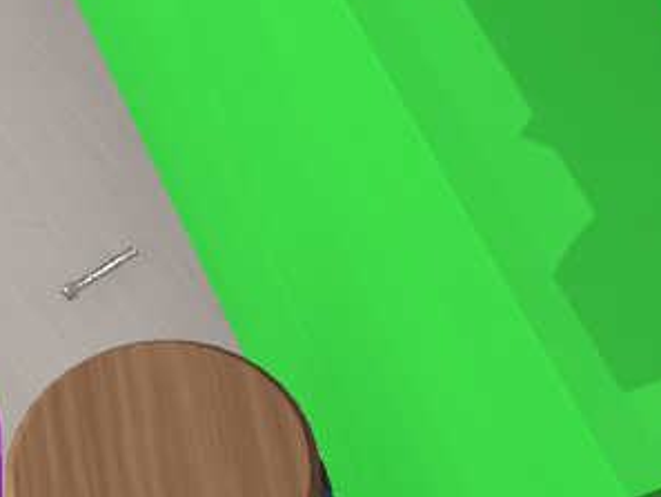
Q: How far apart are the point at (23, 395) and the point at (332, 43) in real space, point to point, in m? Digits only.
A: 0.223
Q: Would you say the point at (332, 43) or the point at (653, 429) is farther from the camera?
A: point at (653, 429)
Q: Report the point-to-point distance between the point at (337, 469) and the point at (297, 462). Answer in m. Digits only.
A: 0.081
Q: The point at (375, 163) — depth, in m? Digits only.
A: 0.421
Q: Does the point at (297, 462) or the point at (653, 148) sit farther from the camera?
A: point at (653, 148)
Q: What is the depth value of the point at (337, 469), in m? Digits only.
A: 0.552
